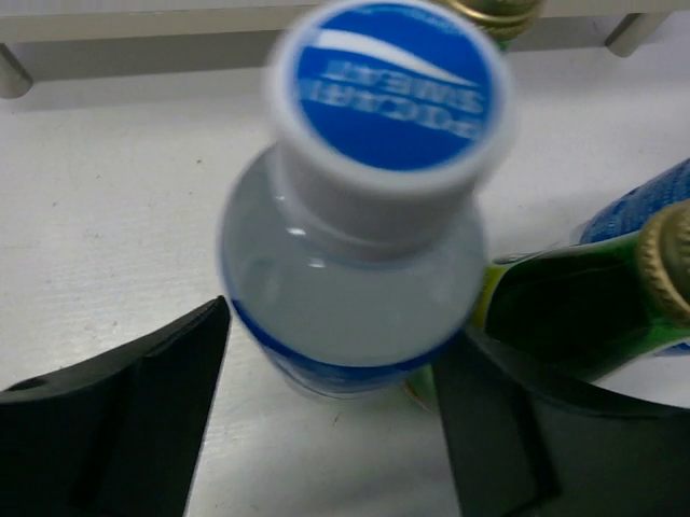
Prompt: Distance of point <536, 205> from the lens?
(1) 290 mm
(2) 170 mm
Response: 1

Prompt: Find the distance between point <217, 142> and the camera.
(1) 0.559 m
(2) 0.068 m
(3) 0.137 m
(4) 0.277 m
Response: 4

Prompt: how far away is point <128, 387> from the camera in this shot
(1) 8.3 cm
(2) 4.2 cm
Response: 1

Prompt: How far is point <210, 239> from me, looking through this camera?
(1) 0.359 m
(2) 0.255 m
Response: 2

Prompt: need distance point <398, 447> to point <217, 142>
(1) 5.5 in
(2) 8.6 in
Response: 2

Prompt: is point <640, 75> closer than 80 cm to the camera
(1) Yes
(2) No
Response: 1

